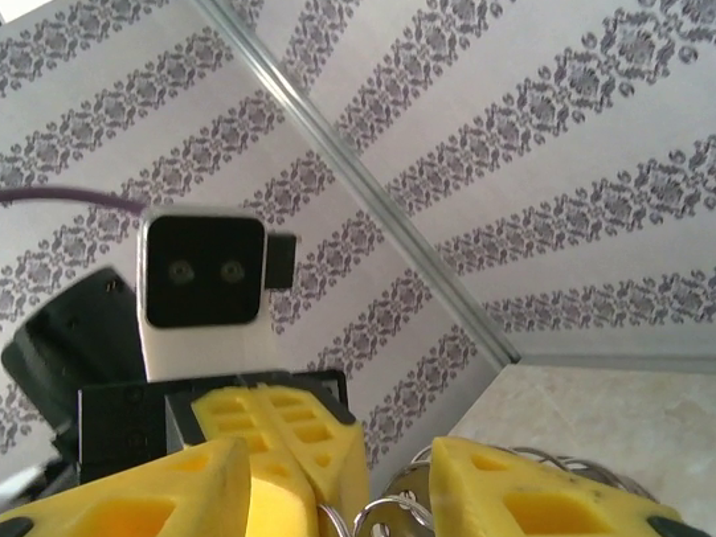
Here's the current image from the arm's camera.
> Which is nearer in depth, point (x=142, y=365) or point (x=146, y=521)? Reply in plain English.
Point (x=146, y=521) is closer.
> Find which of point (x=230, y=230) and point (x=5, y=251) lies farther from the camera. Reply in plain English.
Point (x=5, y=251), it's more distant.
> Which is the far one, point (x=563, y=488) or point (x=230, y=196)? Reply in plain English.
That's point (x=230, y=196).
